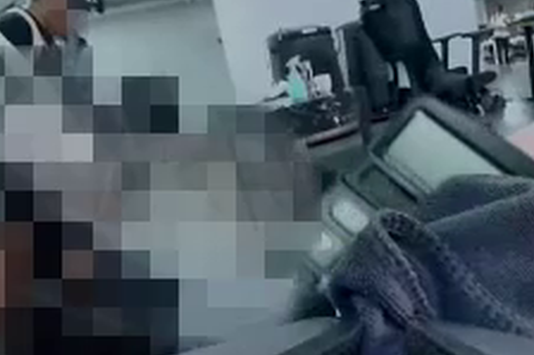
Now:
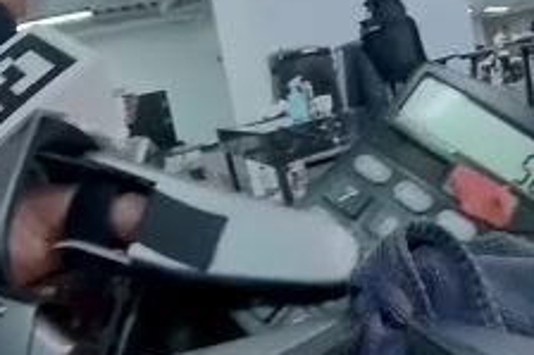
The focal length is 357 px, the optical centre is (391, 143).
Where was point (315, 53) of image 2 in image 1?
[315, 33]
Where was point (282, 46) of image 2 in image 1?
[281, 26]
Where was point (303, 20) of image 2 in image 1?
out of view
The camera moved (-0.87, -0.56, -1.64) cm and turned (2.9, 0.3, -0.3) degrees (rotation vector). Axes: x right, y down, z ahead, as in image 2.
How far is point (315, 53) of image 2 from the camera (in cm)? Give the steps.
Same point in image 1: (315, 33)
Lens distortion: small
Without the rotation = (315, 33) rotated by (-2.9, -0.3, 0.3) degrees = (315, 52)
Disparity in y = 52 - 53 = -1 px, too small to triangulate
Depth ≈ 308.1 cm
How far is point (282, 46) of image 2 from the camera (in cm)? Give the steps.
Same point in image 1: (281, 26)
Lens distortion: small
Without the rotation = (281, 26) rotated by (-2.9, -0.3, 0.3) degrees = (281, 45)
Disparity in x = 281 - 282 = -1 px, too small to triangulate
Depth ≈ 306.5 cm
